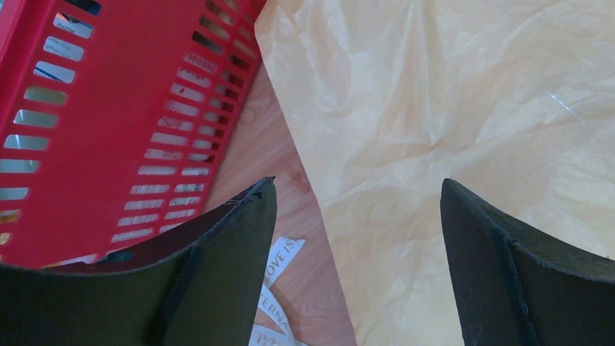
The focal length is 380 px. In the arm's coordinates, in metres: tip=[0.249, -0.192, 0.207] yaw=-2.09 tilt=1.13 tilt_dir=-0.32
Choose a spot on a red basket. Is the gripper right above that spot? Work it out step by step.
Red basket: at (111, 113)
Spot straight below the gripper: (441, 203)
Gap right in the picture ≈ -0.211 m
Gap up in the picture ≈ 0.058 m
Picture right, in the arm's axes = (cos(yaw), sin(yaw)) = (cos(-2.09), sin(-2.09)) = (-0.496, -0.868)
Picture up, in the arm's axes = (-sin(yaw), cos(yaw)) = (0.868, -0.496)
Move = gap right * picture right + gap up * picture up = -0.211 * (-0.496, -0.868) + 0.058 * (0.868, -0.496) = (0.155, 0.154) m
New position = tip + move = (0.249, -0.192) + (0.155, 0.154) = (0.404, -0.038) m
Length of the move = sqrt(0.155^2 + 0.154^2) = 0.218 m
Lined up (within 0.02 m)? 0.218 >= 0.02, so no
